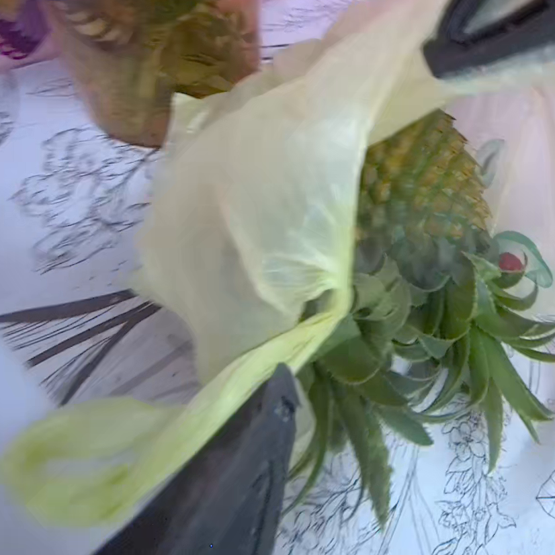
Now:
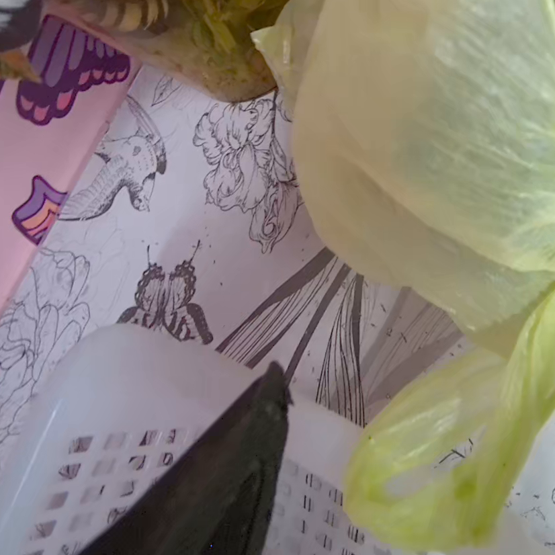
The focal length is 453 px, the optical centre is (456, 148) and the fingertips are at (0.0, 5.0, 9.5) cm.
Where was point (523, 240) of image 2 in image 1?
[274, 265]
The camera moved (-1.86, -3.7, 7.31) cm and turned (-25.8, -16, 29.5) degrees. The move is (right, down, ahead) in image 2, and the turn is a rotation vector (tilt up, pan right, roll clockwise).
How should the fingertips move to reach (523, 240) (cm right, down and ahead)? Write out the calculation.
Match in image 1: (274, 265)
Lens distortion: small
Corrected for the turn = (274, 265) rotated by (25.8, 16, -29.5) degrees = (433, 101)
Parallax in y = 101 − 240 = -139 px
Pixels from centre = 101 − 148 = -47 px
Depth = (focal length × move down − pixels from centre × move ahead) / parallax = (453 × (-3.7) − (-47) × 7.31) / (-139) = (-1676.1 − (-343.57)) / (-139) = -1332.53 / (-139) = 9.6 cm
Right of the camera ≈ 1.4 cm
Down from the camera ≈ 1.8 cm
Offset = (right, down, depth) − fingertips = (1.4, 1.8, 9.6) − (0.0, 5.0, 9.5) = (1.4, -3.2, 0.1) cm
Between the fingers? no
